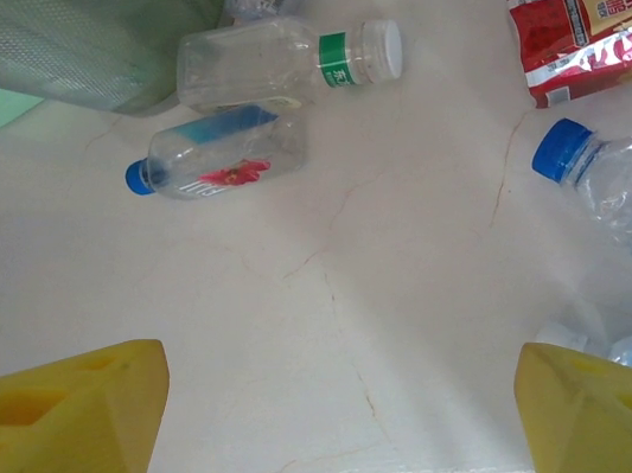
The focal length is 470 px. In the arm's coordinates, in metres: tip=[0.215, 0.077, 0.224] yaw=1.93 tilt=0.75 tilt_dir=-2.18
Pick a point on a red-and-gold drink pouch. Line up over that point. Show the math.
Red-and-gold drink pouch: at (611, 26)
Going straight down, the gripper lands at: (506, 296)
Offset right in the picture ≈ 0.062 m
Offset up in the picture ≈ 0.130 m
Picture right, in the arm's axes = (cos(yaw), sin(yaw)) = (cos(1.93), sin(1.93)) = (-0.352, 0.936)
Picture up, in the arm's axes = (-sin(yaw), cos(yaw)) = (-0.936, -0.352)
Move = offset right · picture right + offset up · picture up = 0.062 · (-0.352, 0.936) + 0.130 · (-0.936, -0.352) = (-0.144, 0.012) m
Target = tip + move = (0.215, 0.077) + (-0.144, 0.012) = (0.071, 0.089) m
Distance to move = √((-0.144)² + 0.012²) = 0.144 m
Lined up already (within 0.02 m)? 0.144 ≥ 0.02, so no
